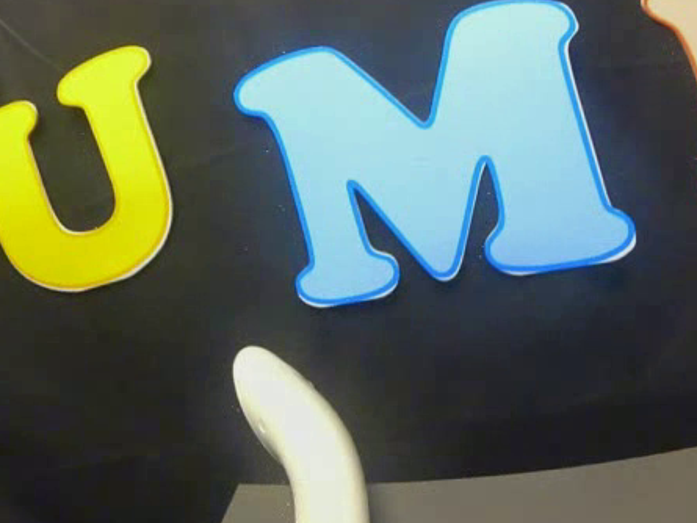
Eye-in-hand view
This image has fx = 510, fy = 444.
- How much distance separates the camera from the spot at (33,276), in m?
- I'd say 0.586 meters.
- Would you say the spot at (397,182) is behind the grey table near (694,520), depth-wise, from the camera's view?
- Yes
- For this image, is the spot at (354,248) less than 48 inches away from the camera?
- Yes
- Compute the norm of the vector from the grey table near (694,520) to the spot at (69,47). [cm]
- Just about 74.9 centimeters.
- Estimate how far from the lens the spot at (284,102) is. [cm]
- Roughly 49.0 centimeters from the viewpoint.
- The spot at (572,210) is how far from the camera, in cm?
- The depth is 47.2 centimeters.
